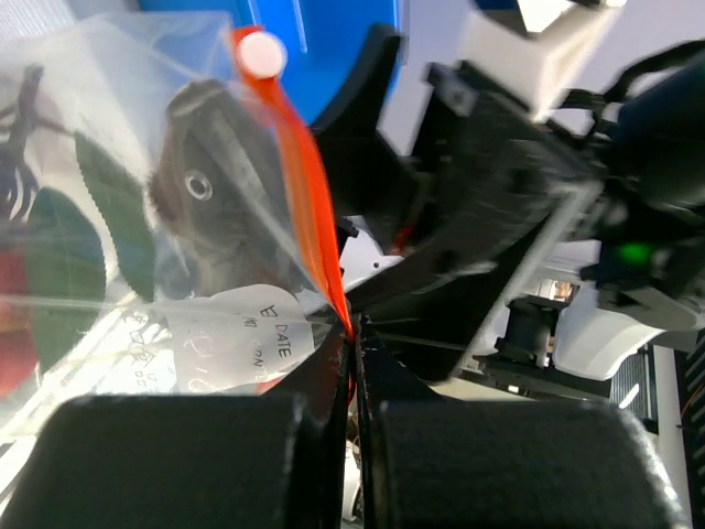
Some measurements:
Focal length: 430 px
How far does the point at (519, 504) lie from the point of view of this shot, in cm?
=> Estimated at 2.9 cm.
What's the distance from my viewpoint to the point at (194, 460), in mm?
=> It's about 31 mm away.
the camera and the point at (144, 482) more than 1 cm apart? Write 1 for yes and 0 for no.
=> 1
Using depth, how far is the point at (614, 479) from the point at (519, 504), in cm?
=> Around 0.7 cm.
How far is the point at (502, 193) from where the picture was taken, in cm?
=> Close to 15.2 cm.
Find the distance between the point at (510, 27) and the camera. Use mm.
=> About 168 mm.
